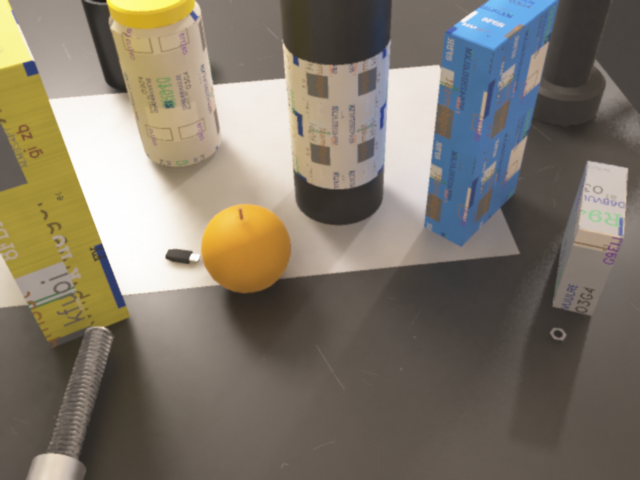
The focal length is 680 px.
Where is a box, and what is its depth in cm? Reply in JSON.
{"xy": [591, 237], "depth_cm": 44.2}
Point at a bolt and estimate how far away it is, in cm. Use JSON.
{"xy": [75, 411], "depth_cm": 42.4}
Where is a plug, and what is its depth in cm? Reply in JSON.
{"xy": [182, 256], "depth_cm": 53.7}
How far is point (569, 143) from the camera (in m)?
0.629
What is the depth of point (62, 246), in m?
0.434
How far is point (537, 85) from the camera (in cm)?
50.3
